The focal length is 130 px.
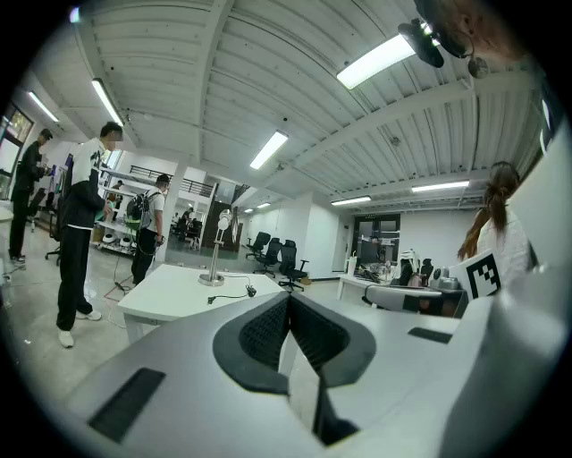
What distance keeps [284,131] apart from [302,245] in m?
2.953

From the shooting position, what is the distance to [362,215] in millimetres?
5033

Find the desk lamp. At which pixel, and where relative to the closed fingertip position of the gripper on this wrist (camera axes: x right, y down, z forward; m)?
(215, 259), offset (-0.416, 0.136, 0.609)

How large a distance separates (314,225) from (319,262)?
120.6 cm

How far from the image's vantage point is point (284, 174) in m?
3.154

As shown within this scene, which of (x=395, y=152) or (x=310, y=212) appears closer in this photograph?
(x=395, y=152)

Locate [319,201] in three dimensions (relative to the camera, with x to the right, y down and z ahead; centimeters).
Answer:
(107.4, -82.9, 423.7)

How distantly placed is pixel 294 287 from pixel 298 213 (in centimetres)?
236.0

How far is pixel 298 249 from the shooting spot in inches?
158.89

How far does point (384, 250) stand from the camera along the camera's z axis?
2.438m

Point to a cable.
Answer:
[235, 295]

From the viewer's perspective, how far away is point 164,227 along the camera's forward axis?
262.5 centimetres

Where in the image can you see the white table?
(165, 300)

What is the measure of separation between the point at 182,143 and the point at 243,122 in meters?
1.826

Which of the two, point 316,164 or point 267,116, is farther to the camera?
point 316,164

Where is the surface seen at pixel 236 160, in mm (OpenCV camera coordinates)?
(-1269, -1704, 3116)

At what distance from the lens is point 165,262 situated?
104.46 inches

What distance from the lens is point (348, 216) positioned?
16.808 feet

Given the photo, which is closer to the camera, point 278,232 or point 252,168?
point 252,168

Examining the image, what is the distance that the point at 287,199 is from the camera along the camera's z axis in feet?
16.862
